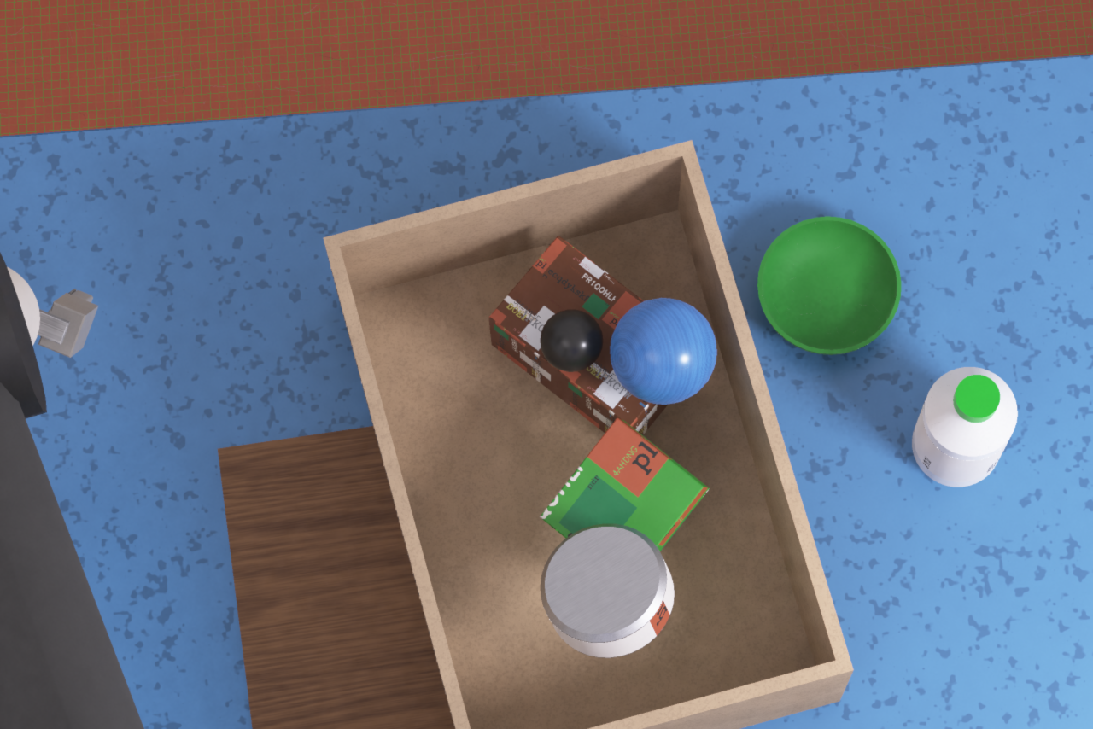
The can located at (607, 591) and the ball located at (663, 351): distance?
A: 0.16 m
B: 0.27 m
A
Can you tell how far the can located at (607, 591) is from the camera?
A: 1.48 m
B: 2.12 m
B
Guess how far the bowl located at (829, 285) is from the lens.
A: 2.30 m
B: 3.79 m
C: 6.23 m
A
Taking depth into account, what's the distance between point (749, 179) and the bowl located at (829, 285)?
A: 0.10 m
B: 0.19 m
A
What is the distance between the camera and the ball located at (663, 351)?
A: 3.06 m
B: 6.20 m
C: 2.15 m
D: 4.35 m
C
